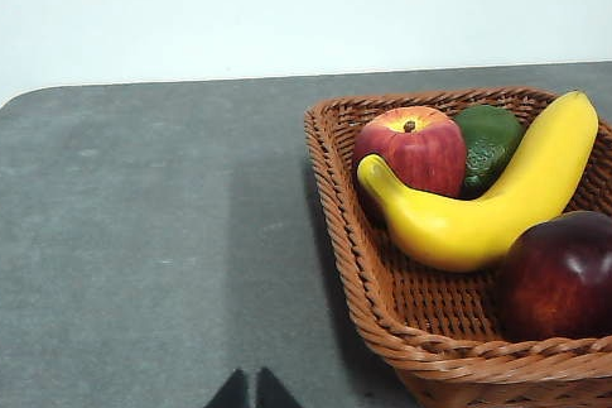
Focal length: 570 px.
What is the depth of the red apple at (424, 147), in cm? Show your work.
Real size: about 6.3 cm
Endpoints: (361, 132), (464, 158)
Size in the image = sqrt((464 - 361)^2 + (158 - 132)^2) = 106 px
Distance from the camera = focal length * real size / size in the image = 570 * 6.3 / 106 = 33.9 cm
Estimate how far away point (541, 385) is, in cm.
22.6
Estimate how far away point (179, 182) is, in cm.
46.3
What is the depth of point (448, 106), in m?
0.42
